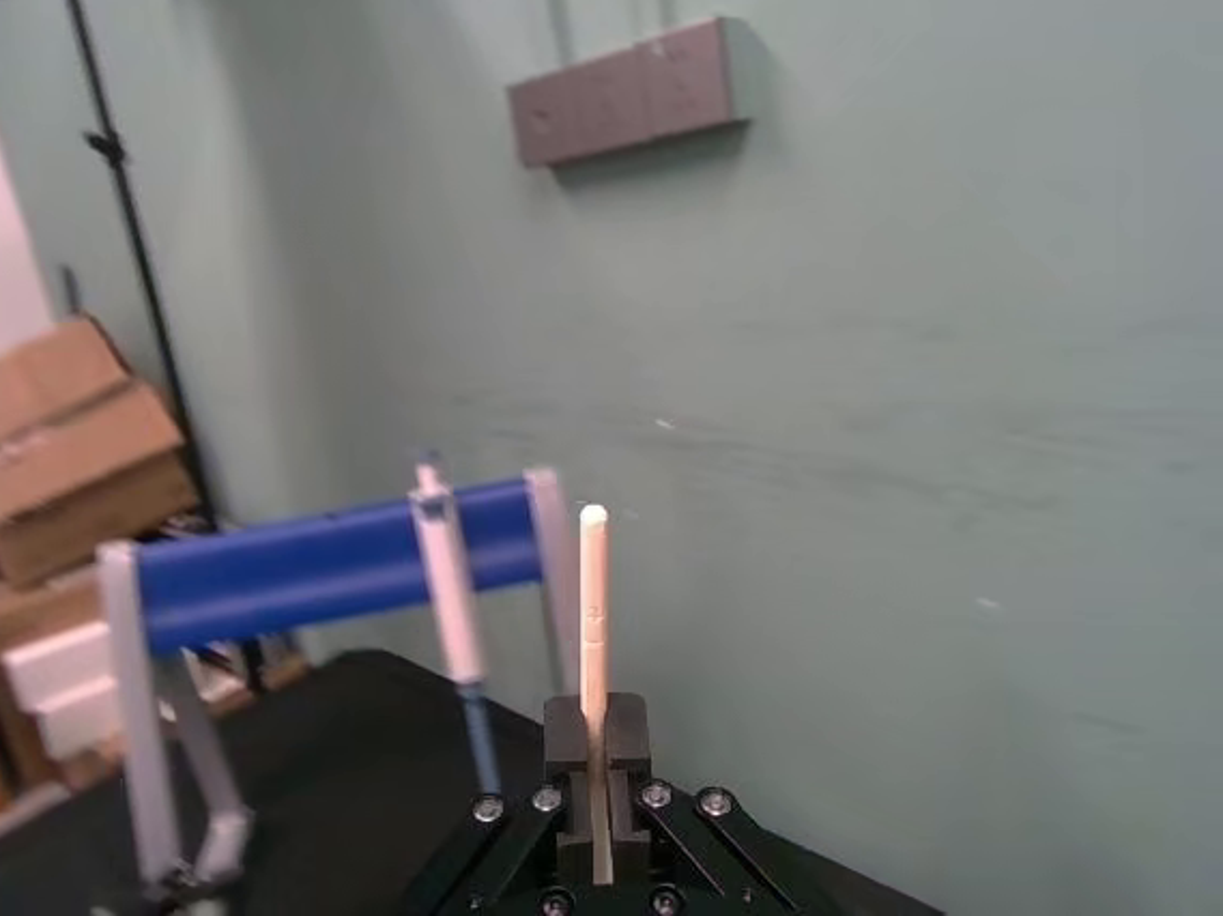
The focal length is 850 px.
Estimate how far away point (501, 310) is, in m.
1.05
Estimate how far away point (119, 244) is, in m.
1.90
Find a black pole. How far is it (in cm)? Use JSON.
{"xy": [102, 147], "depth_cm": 103.9}
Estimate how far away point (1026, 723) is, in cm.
72.6
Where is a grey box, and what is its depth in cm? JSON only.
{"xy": [626, 93], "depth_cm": 78.4}
